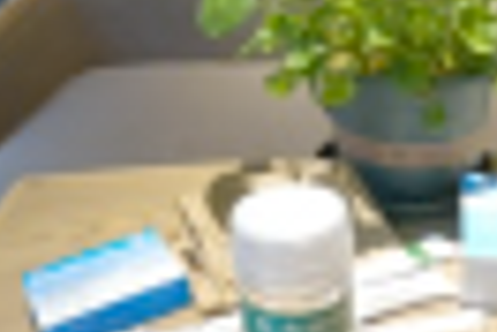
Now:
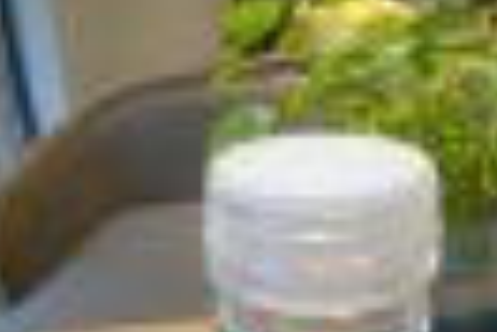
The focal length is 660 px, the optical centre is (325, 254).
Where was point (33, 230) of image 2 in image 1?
[0, 86]
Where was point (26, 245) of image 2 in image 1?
out of view
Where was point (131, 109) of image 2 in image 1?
out of view
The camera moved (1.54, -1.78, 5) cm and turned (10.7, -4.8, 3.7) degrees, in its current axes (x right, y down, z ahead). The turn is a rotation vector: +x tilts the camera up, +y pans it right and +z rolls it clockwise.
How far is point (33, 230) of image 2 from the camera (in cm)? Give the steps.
In image 1: (0, 86)
Lens distortion: too large to triangulate
Estimated depth ≈ 118.3 cm
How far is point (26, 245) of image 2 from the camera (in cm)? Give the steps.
In image 1: out of view, so can't triangulate
Estimated depth ≈ 116.0 cm
